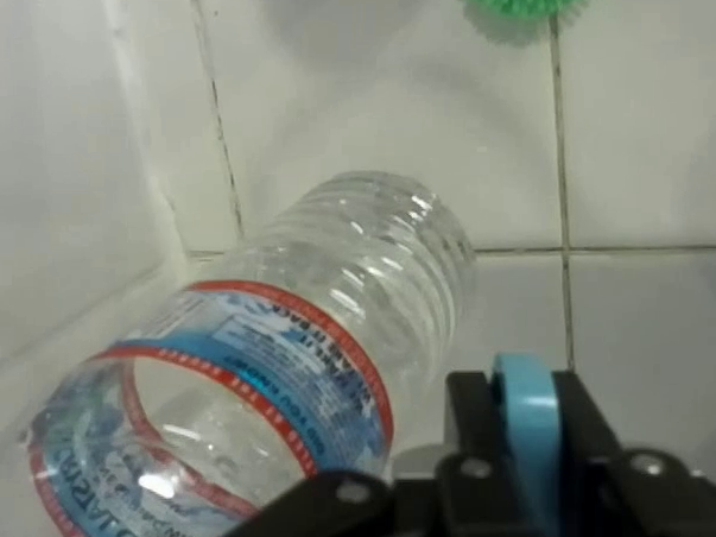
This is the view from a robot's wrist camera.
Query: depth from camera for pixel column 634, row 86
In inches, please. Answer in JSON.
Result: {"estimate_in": 9.6}
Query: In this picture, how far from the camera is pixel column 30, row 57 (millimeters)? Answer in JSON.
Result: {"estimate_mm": 263}
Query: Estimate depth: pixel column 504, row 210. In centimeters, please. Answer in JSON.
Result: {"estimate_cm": 27.0}
